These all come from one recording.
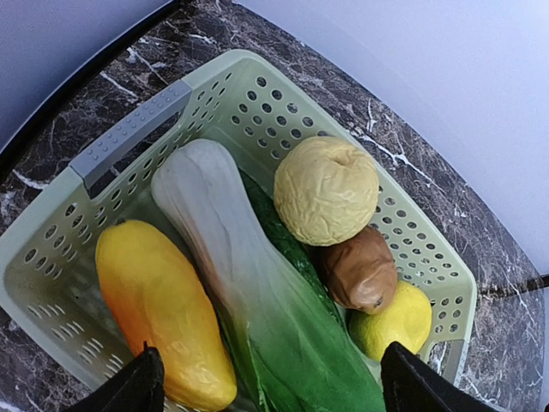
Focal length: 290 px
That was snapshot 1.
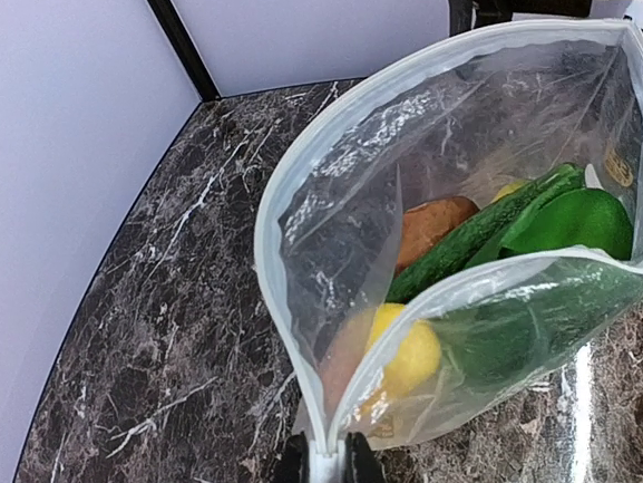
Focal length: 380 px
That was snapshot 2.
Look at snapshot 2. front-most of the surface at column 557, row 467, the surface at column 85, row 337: The surface at column 557, row 467
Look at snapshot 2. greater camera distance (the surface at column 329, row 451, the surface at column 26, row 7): The surface at column 26, row 7
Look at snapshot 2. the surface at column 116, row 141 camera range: 23 inches
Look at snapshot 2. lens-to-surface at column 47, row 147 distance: 18 inches
